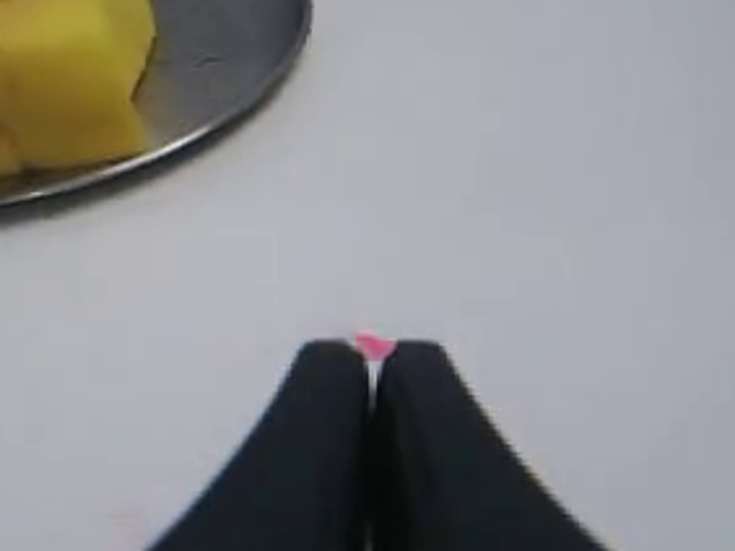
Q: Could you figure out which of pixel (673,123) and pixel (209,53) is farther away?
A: pixel (209,53)
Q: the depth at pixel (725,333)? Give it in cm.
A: 41.4cm
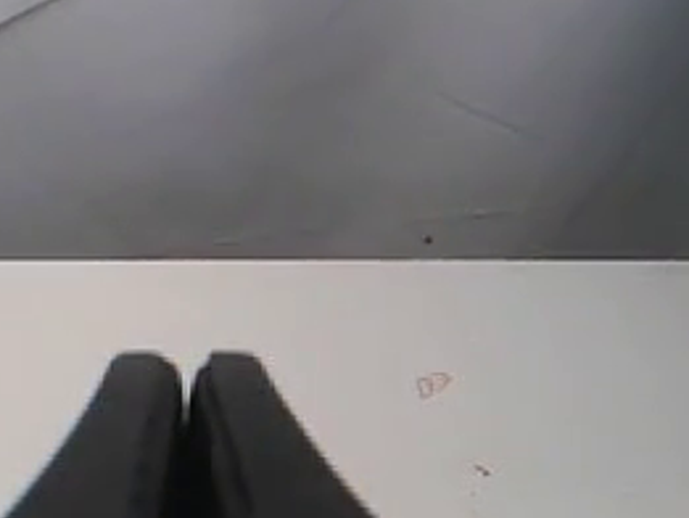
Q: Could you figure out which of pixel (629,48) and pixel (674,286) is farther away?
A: pixel (629,48)
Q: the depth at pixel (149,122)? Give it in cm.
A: 84.3cm
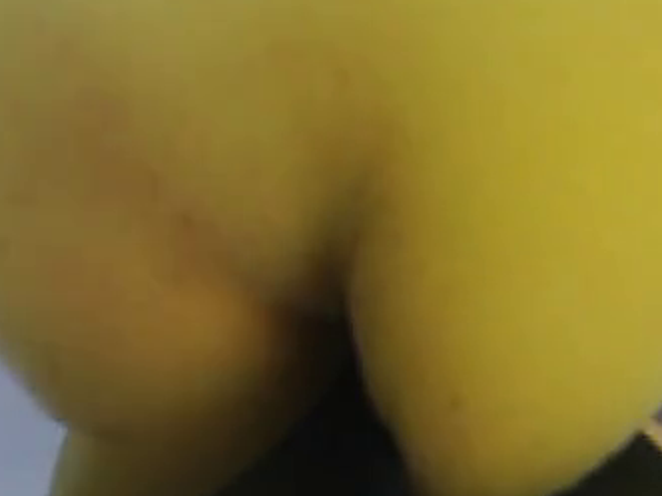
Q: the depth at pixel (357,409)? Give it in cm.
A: 10.7cm
